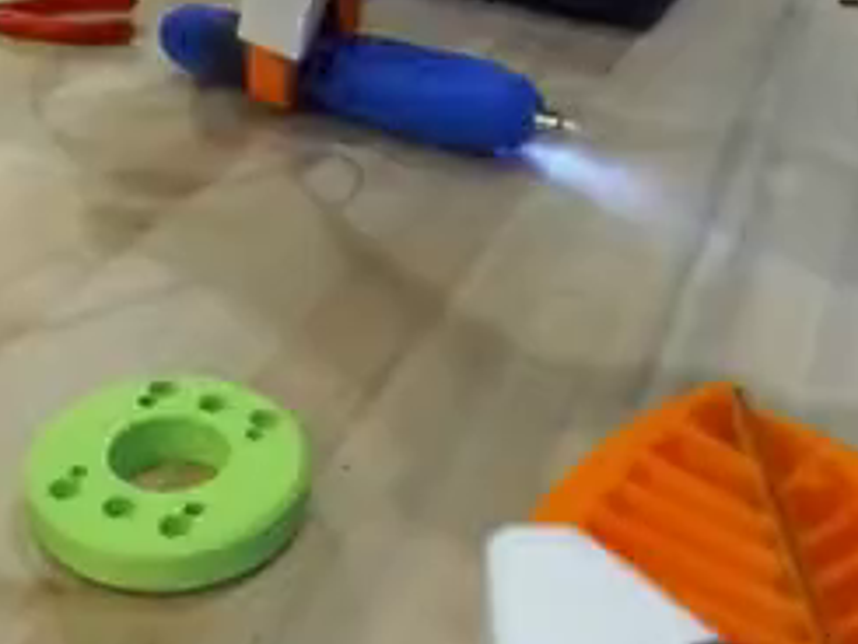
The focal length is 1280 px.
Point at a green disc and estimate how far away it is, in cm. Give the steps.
Pixel: (169, 470)
Edges: (26, 486), (306, 486)
Size in the image = 306 - 26 = 280 px
Real size ~ 8.5 cm
Depth = focal length * real size / size in the image = 1280 * 8.5 / 280 = 38.9 cm
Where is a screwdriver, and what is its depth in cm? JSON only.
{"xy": [432, 99], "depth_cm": 62.4}
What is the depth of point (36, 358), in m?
0.475
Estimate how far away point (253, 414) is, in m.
0.423
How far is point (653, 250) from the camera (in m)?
0.571
